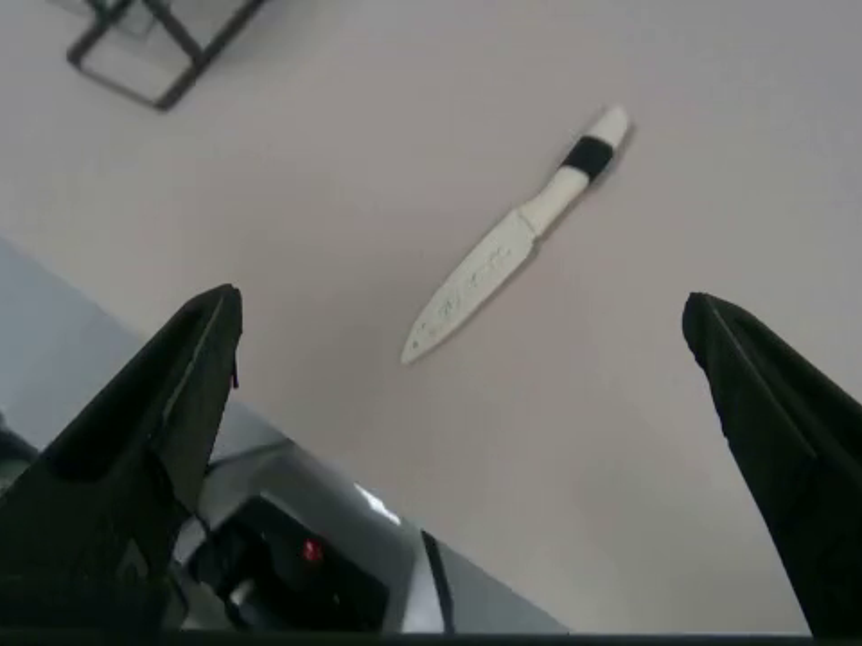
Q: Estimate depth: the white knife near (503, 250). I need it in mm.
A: About 346 mm
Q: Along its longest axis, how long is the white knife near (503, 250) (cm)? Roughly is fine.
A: About 20 cm
